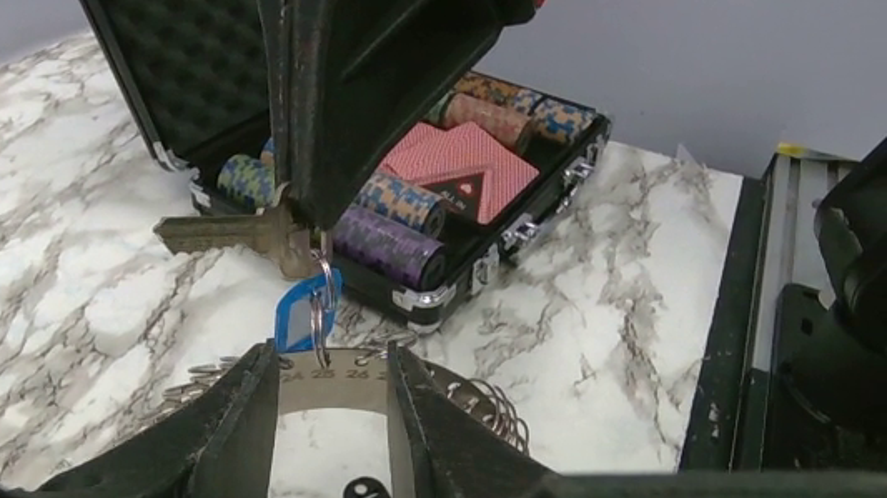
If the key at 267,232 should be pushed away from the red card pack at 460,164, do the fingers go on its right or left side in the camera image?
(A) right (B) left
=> A
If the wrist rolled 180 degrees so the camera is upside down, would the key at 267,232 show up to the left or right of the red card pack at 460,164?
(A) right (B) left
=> A
